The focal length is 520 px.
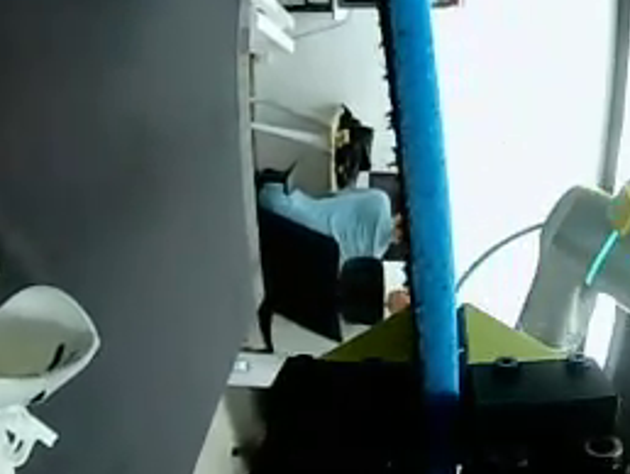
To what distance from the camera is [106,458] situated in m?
0.462

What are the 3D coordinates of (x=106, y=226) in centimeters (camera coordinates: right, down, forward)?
(-20.8, -0.1, 48.5)

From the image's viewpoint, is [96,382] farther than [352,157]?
No

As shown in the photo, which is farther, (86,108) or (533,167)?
(533,167)

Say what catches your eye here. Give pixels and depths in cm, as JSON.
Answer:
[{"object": "insole", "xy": [413, 101], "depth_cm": 7.3}]

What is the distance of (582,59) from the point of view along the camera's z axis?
2778 mm

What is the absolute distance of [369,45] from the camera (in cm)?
290.3

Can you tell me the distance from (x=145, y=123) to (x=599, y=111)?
10.388 ft

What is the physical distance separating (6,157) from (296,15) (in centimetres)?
288.2

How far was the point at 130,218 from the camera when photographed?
53.7cm

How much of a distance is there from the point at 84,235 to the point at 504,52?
9.624ft

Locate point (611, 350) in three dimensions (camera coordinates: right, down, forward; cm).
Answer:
(202.7, 92.3, 321.7)

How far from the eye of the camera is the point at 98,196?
1.541 ft

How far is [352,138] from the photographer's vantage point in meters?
2.739

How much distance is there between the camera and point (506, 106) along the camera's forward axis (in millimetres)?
2941

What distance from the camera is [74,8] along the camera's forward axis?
0.382 meters

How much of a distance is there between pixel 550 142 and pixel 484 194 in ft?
1.791

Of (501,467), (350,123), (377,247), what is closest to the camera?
(501,467)
